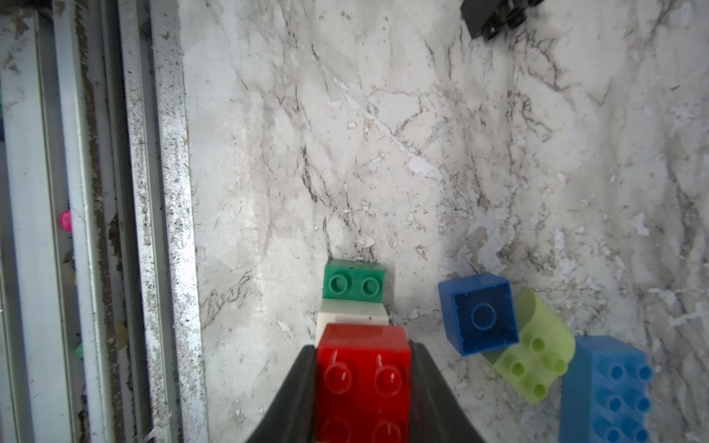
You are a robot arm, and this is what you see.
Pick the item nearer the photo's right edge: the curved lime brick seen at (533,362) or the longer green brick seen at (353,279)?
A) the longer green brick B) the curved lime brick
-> B) the curved lime brick
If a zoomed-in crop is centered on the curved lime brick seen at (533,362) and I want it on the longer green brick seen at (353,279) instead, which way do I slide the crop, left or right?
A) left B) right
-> A) left
